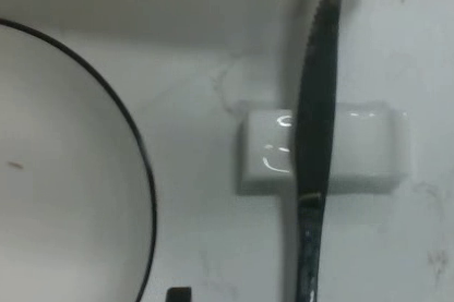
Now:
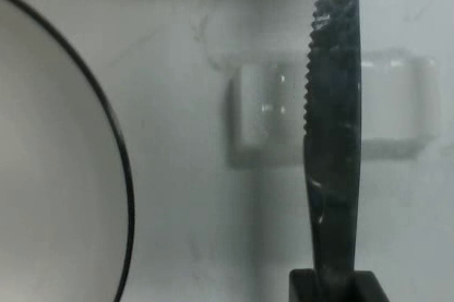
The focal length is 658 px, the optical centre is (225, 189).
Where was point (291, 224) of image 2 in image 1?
[286, 243]
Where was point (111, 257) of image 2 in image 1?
[137, 263]
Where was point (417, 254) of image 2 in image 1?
[390, 273]
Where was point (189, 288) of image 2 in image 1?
[199, 292]
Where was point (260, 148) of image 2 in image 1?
[262, 179]
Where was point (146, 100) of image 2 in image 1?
[171, 137]
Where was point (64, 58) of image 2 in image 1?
[108, 101]
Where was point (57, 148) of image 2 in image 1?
[97, 173]
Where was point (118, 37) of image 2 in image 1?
[151, 85]
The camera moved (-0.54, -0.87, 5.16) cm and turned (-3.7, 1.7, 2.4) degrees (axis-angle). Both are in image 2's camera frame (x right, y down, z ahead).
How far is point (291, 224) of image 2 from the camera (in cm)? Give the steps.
Same point in image 1: (286, 243)
Lens distortion: small
With the camera's turn undone = (286, 243) rotated by (3.7, -1.7, -2.4) degrees = (268, 198)
Disparity in y = 198 - 224 = -26 px
Pixels from centre = 198 - 189 = 9 px
Depth = (focal length · move down - pixels from centre · move ahead) / disparity = (658 · (-0.87) - 9 · 5.16) / (-26) = (-572.46 - 46.44) / (-26) = -618.9 / (-26) = 23.8 cm
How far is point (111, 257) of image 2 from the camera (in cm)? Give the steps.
Same point in image 1: (137, 263)
Lens distortion: small
With the camera's turn undone = (137, 263) rotated by (3.7, -1.7, -2.4) degrees = (120, 224)
Disparity in y = 224 - 257 = -33 px
Pixels from centre = 224 - 189 = 35 px
Depth = (focal length · move down - pixels from centre · move ahead) / disparity = (658 · (-0.87) - 35 · 5.16) / (-33) = (-572.46 - 180.6) / (-33) = -753.06 / (-33) = 22.8 cm
